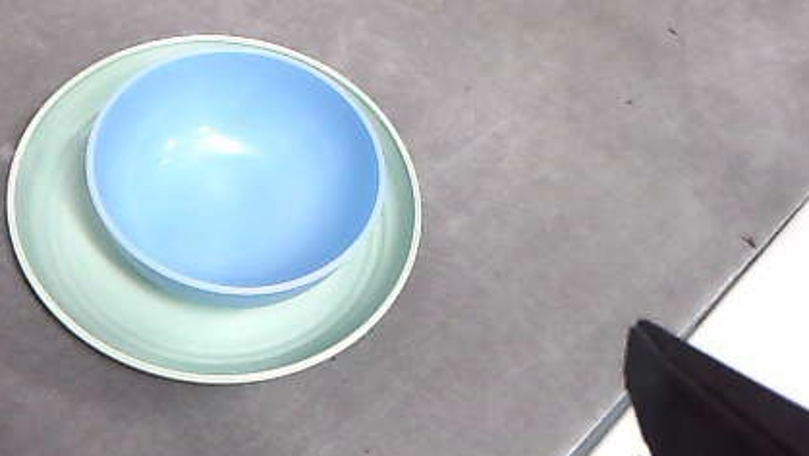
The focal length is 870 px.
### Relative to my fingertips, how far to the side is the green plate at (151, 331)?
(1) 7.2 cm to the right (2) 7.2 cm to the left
2

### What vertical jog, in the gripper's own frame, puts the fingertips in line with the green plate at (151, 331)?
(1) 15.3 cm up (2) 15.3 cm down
2

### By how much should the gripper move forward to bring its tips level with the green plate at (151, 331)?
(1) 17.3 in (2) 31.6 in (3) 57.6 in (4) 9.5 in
4

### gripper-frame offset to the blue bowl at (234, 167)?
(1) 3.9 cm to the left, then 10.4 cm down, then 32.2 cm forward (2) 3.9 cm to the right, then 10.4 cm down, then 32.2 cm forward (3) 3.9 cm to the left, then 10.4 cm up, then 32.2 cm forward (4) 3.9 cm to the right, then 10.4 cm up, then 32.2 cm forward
1

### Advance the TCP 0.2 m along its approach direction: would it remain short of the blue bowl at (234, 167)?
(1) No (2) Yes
2

